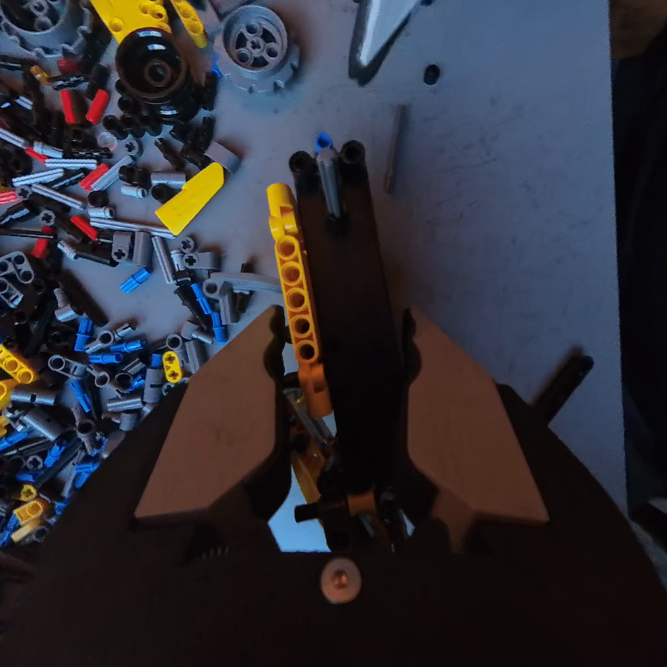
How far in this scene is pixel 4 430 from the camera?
0.166 metres

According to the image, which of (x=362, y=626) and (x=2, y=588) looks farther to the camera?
(x=2, y=588)

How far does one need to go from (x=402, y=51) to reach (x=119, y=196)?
0.160 metres

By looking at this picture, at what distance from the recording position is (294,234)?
0.110 meters

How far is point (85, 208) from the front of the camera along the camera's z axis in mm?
172

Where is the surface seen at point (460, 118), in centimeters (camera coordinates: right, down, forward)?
(6.6, -11.0, 17.8)

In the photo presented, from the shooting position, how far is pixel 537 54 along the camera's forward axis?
178 mm

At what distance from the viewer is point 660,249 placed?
0.225m

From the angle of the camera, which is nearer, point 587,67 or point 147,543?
point 147,543

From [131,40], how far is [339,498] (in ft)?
0.673

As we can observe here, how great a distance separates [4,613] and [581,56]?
1.328ft

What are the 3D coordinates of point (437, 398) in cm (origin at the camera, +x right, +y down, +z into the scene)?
(2.7, 1.7, 8.6)

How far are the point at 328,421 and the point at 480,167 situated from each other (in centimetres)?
15.2

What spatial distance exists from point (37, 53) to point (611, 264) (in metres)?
0.298

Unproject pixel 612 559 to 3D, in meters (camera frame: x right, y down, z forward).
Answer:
(0.046, 0.037, 0.053)

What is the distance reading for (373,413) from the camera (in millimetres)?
108

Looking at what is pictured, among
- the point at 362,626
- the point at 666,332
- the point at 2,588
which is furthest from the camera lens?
the point at 666,332

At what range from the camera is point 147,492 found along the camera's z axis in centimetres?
6.6

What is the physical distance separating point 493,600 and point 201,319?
0.157m

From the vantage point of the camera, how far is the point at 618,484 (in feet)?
0.580

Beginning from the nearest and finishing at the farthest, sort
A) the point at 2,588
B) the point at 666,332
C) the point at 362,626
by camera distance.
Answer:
the point at 362,626 < the point at 2,588 < the point at 666,332

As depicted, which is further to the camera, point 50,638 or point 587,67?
point 587,67

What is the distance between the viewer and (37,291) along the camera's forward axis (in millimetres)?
167
